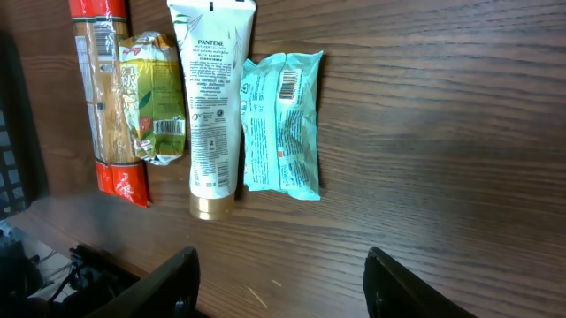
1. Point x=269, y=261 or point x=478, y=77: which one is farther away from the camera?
point x=269, y=261
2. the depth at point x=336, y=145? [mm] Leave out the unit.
254
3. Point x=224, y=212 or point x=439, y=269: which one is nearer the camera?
point x=439, y=269
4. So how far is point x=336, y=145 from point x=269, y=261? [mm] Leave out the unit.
161
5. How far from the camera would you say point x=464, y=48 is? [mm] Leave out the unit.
192
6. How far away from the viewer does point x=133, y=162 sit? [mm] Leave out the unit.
384
